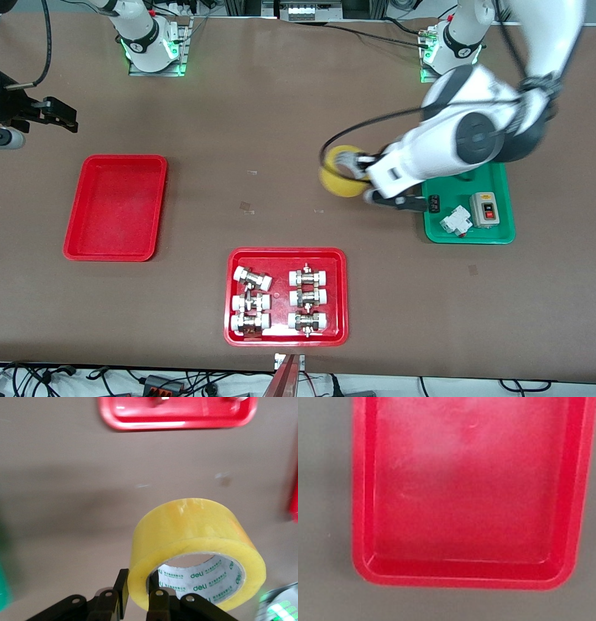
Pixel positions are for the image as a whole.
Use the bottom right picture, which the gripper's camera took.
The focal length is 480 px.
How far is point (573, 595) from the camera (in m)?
0.61
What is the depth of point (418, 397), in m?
0.54
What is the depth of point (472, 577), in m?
0.57
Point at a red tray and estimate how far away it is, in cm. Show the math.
Pixel: (370, 438)
Opposite edges: (352, 432), (592, 440)
Apparent size = sqrt((592 - 352)^2 + (440 - 432)^2) = 240 px
Physical size ≈ 26.4 cm
Depth = focal length * physical size / apparent size = 480 * 26.4 / 240 = 52.8 cm
